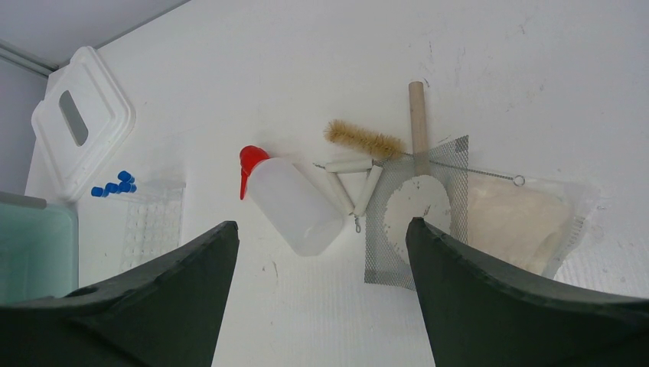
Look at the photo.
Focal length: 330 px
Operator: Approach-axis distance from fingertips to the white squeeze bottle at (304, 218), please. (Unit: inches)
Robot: 3.9 inches more.
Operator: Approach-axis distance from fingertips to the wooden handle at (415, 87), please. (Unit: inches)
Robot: 7.5 inches more.
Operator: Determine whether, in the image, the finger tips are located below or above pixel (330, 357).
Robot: The finger tips appear above pixel (330, 357) in the image.
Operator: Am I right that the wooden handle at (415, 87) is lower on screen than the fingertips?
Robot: No.
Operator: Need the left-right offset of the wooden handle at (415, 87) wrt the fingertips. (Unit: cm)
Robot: Roughly 8.8 centimeters to the right for the wooden handle at (415, 87).
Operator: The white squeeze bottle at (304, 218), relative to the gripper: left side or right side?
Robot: Left.
